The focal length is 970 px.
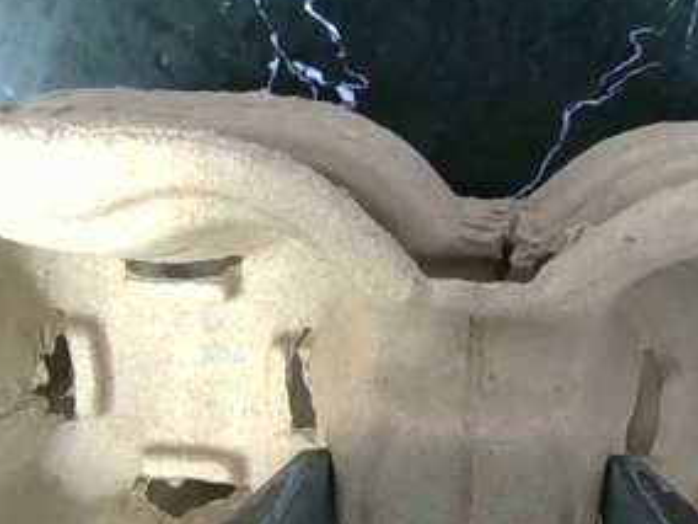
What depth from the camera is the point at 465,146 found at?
8.99 inches

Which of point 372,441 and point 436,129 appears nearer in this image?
point 372,441

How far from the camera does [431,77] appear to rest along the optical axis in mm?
225

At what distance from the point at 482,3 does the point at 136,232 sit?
0.119 meters

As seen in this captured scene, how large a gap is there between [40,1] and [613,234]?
157mm

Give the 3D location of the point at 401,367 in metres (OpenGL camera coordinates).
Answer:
(0.007, -0.015, -0.132)

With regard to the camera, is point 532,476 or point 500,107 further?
point 500,107

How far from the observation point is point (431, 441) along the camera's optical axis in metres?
0.130

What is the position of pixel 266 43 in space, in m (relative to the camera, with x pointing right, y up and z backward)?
(-0.018, 0.049, -0.226)

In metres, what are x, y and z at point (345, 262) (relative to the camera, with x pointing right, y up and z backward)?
(0.000, 0.000, -0.125)

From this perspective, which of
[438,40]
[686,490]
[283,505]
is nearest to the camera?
[283,505]

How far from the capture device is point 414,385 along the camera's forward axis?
13.2 cm

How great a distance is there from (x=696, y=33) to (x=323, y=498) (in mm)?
148

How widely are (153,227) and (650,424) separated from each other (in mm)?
95

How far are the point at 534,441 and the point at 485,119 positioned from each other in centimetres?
11.3

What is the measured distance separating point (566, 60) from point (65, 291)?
120 millimetres

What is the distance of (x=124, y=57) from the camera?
0.753 ft

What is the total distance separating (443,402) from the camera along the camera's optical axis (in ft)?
0.428

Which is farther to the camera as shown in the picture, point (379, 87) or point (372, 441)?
point (379, 87)

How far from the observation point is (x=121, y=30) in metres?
0.228

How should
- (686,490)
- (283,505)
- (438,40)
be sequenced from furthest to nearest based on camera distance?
(438,40)
(686,490)
(283,505)

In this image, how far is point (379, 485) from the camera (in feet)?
0.441

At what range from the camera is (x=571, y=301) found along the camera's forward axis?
123 millimetres
